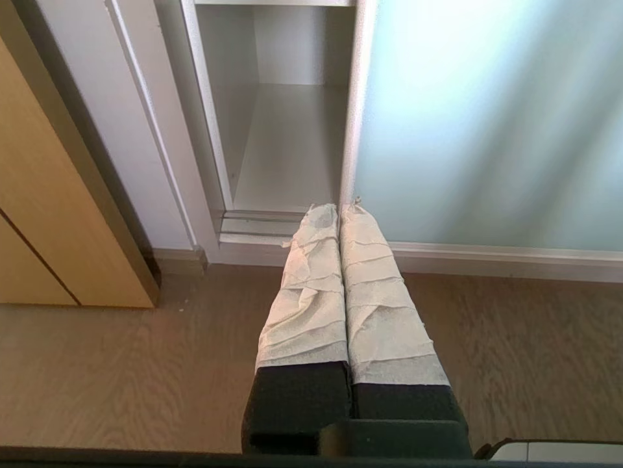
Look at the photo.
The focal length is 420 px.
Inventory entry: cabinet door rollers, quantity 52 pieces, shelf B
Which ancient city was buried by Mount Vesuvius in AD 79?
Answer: Pompeii
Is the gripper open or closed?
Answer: The gripper is closed, with its two fingers together.
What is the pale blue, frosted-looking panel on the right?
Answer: It looks like a sliding door on a cabinet.
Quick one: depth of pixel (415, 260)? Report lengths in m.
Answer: ~0.872 metres
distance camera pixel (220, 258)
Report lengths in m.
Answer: ~0.875 metres
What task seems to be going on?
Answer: The robot seems to be sliding a cabinet door open or shut.
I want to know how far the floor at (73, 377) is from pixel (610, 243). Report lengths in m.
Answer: ~1.038 metres
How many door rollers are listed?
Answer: 52 pieces
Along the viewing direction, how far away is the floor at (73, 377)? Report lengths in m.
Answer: ~0.726 metres
